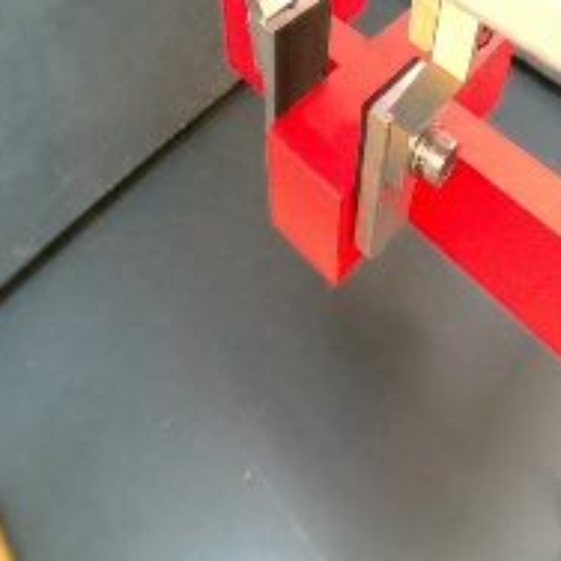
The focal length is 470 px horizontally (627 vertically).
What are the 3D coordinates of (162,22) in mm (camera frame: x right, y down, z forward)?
(-73, -121, 293)

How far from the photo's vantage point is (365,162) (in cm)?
12.9

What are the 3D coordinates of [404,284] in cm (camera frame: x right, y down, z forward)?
(6.7, 0.2, 24.9)

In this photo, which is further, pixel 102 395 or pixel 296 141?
pixel 102 395

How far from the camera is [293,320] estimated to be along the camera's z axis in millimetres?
247

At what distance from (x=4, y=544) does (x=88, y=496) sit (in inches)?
1.44

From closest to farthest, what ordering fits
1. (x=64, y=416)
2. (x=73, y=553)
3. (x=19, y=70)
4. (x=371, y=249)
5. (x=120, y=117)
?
(x=371, y=249) < (x=73, y=553) < (x=64, y=416) < (x=19, y=70) < (x=120, y=117)

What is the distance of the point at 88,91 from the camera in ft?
0.913

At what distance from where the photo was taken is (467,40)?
10.1cm

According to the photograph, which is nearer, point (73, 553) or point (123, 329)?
point (73, 553)

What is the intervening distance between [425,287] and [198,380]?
12.4 cm

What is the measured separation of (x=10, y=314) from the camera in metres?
0.270

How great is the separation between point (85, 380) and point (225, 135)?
142 millimetres

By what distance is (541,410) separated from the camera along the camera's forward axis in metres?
0.213

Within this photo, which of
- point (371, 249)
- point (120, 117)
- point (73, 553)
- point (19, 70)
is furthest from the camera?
point (120, 117)

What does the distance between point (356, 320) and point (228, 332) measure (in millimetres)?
68

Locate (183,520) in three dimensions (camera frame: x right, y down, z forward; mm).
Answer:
(-43, 81, 212)

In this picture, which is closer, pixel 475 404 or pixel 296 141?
pixel 296 141

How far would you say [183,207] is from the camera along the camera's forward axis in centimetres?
28.8

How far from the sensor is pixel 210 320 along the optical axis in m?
0.253

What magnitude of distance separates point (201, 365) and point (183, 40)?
0.160 meters

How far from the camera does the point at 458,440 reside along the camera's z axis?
212mm

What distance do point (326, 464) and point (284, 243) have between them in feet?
0.320
